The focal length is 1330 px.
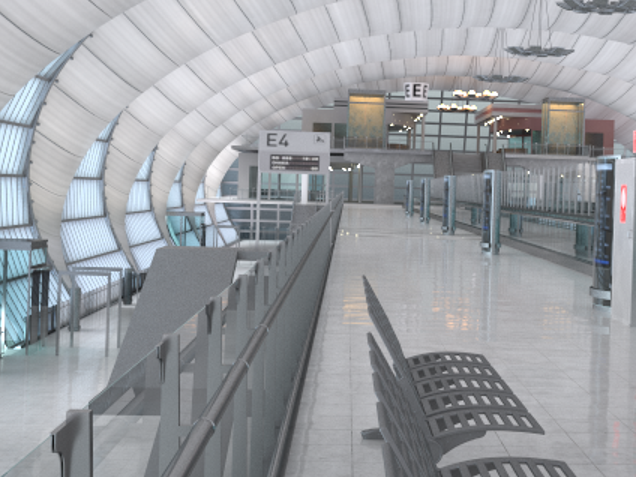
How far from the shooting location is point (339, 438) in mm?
7479

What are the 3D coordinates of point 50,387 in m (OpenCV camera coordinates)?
(-8.05, 4.51, 42.06)

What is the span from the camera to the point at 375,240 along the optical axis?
3562 centimetres

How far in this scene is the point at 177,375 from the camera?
2.88 m

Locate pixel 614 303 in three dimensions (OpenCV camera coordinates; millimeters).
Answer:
(3351, 747, 14859)

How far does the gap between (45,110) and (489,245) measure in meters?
35.8

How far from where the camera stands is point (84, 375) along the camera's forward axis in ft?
147

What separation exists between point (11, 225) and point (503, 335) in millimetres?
48778

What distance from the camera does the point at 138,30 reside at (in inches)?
2366

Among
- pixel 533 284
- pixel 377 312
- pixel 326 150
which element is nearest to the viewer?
pixel 377 312

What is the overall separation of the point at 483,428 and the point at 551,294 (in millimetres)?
13203

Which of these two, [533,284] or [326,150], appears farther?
[326,150]

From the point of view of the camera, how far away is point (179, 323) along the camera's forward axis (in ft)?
82.9

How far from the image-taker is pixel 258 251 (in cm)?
2843

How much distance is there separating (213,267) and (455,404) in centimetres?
2186

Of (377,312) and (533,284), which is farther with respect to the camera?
(533,284)

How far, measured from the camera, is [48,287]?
4952 centimetres

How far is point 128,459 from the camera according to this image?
2.47 meters

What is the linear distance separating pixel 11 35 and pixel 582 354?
34874 millimetres

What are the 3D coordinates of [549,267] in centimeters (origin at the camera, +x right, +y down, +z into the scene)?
(436, 56, 2485)

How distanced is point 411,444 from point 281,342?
4.39m

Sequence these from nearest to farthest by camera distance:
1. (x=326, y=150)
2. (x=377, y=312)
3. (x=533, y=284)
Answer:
(x=377, y=312)
(x=533, y=284)
(x=326, y=150)
